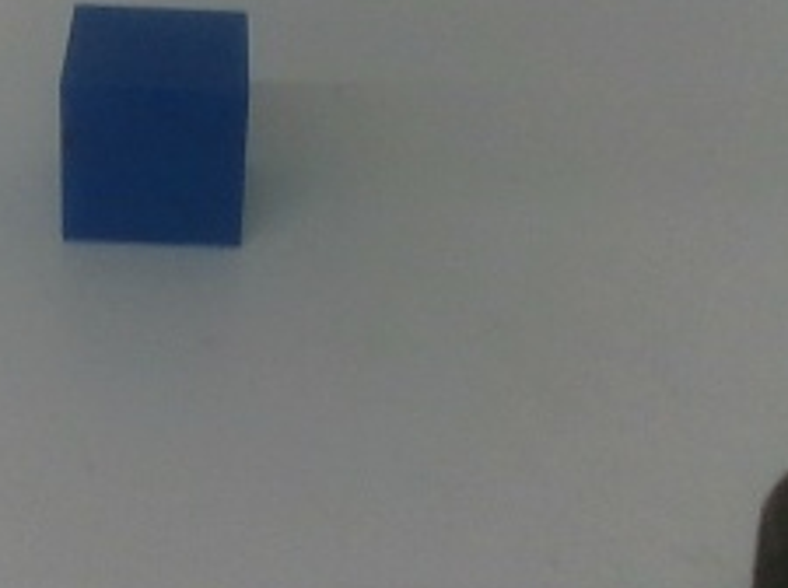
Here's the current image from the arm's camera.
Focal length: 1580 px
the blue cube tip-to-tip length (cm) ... 7
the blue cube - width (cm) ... 5
